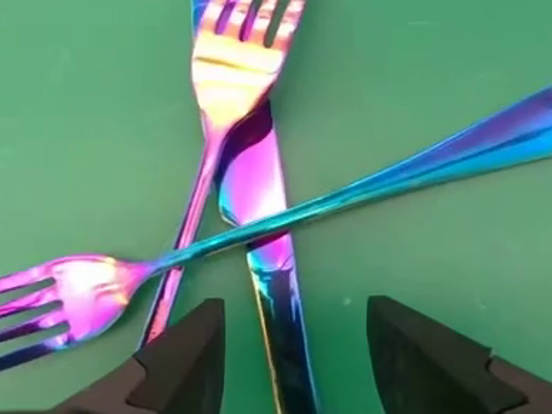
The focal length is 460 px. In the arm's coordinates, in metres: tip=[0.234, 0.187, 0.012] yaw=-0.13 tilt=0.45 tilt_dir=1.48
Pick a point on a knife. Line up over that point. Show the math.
Knife: at (271, 251)
Spot straight below the gripper: (291, 317)
Offset right in the picture ≈ -0.005 m
Offset up in the picture ≈ 0.018 m
Picture right, in the arm's axes = (cos(yaw), sin(yaw)) = (cos(-0.13), sin(-0.13)) = (0.992, -0.130)
Picture up, in the arm's axes = (-sin(yaw), cos(yaw)) = (0.130, 0.992)
Move = offset right · picture right + offset up · picture up = -0.005 · (0.992, -0.130) + 0.018 · (0.130, 0.992) = (-0.003, 0.019) m
Target = tip + move = (0.234, 0.187) + (-0.003, 0.019) = (0.231, 0.206) m
Length of the move = √((-0.003)² + 0.019²) = 0.019 m
Lined up before moving (within 0.02 m)? 0.019 < 0.02, so yes
